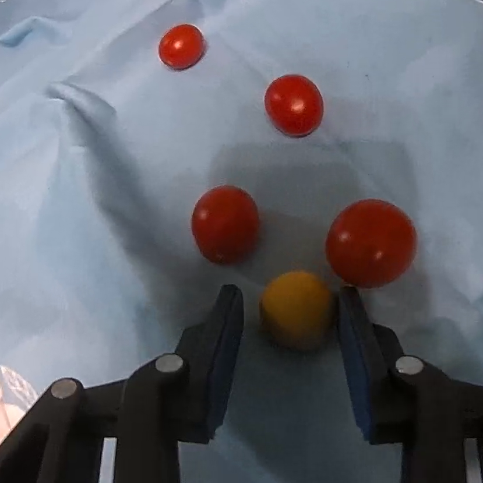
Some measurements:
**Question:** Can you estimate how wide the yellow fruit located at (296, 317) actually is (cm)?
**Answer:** approximately 2.4 cm

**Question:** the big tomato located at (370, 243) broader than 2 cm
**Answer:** yes

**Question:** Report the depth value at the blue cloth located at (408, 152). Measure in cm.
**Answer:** approximately 14.9 cm

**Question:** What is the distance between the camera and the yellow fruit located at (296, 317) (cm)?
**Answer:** approximately 10.9 cm

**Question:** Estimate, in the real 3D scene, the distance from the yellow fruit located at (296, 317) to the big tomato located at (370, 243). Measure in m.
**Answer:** approximately 0.033 m

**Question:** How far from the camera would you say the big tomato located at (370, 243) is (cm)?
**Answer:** approximately 10.9 cm

